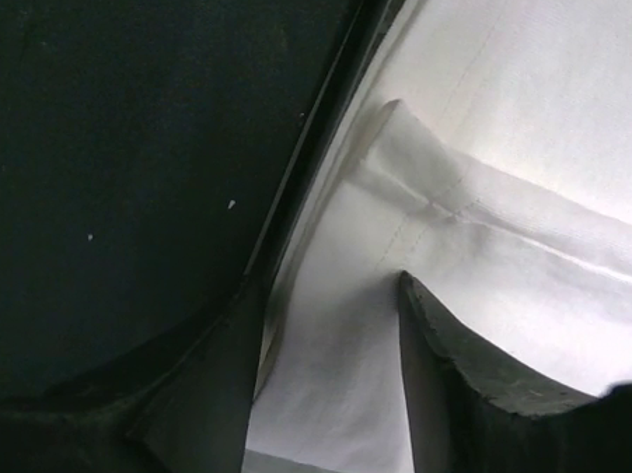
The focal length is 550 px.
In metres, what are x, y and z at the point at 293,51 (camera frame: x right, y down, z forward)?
(-0.005, -0.042, 0.123)

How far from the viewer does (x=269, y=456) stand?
0.178 m

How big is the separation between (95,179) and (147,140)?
0.016 m

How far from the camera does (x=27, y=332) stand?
151mm

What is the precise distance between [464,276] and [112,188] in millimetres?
92

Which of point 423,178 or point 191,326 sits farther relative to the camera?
point 423,178

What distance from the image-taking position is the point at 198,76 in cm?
12.4

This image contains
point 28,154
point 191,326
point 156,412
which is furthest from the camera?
point 28,154

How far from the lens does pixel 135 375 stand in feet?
0.275

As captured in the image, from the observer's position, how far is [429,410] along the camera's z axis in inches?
3.56

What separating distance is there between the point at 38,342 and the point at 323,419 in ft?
0.264

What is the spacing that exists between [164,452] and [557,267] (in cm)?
11.1

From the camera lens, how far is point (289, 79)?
0.126 metres

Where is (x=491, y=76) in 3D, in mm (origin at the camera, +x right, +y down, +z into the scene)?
(41, -38, 126)

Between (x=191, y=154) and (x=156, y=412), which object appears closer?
(x=156, y=412)

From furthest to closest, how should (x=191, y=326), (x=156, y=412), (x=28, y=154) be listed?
(x=28, y=154), (x=191, y=326), (x=156, y=412)

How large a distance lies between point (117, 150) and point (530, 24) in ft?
0.329

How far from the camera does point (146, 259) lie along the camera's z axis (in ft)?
0.471

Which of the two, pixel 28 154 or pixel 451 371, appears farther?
pixel 28 154

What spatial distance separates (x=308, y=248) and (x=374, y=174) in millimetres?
26

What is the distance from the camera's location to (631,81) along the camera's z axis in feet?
0.417

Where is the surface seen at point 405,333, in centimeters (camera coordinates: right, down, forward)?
(2.0, 2.2, 12.5)

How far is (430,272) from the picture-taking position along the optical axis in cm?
14.4
